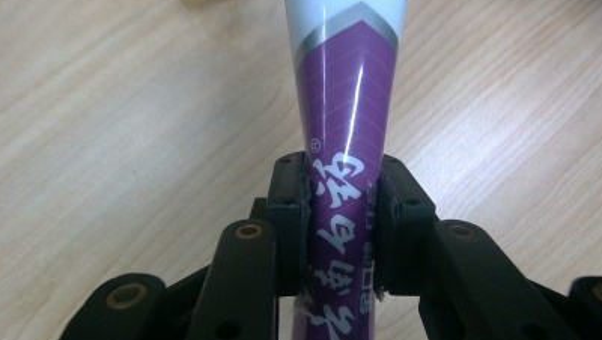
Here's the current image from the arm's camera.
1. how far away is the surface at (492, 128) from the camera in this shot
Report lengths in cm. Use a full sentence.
From where the picture was taken, the surface at (492, 128) is about 17.6 cm away.
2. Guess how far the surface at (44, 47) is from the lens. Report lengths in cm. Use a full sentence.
The surface at (44, 47) has a depth from the camera of 17.2 cm.
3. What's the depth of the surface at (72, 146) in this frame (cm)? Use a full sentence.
The image puts the surface at (72, 146) at a depth of 17.2 cm.
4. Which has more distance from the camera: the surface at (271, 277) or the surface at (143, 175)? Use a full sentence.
Between the surface at (143, 175) and the surface at (271, 277), the greater distance from the camera belongs to the surface at (143, 175).
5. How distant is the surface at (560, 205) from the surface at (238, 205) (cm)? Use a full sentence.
distance from the surface at (238, 205) to the surface at (560, 205) is roughly 17.6 cm
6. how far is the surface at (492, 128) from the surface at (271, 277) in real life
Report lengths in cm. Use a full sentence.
A straight line from the surface at (271, 277) to the surface at (492, 128) would be 16.5 cm long.
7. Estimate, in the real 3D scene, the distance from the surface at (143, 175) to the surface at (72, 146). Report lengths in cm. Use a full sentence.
distance from the surface at (143, 175) to the surface at (72, 146) is roughly 4.0 cm
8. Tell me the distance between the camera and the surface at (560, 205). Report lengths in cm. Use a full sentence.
Measured from the camera, the surface at (560, 205) is 17.7 cm away.
